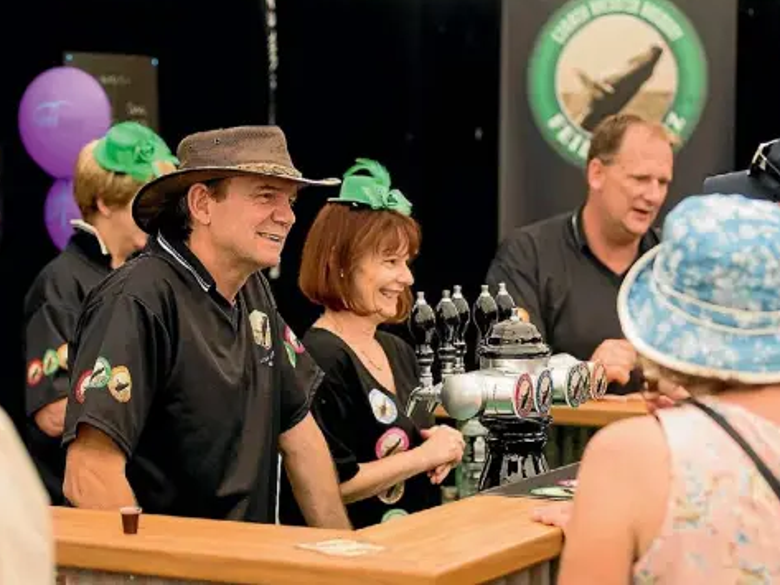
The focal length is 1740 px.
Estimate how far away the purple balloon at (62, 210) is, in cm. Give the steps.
Endpoints: (53, 182), (67, 241)
True size ≈ 25.5 cm
Size in the image = sqrt((67 - 53)^2 + (241 - 182)^2) = 61 px
Distance from the camera = focal length * true size / size in the image = 1740 * 25.5 / 61 = 727.4 cm
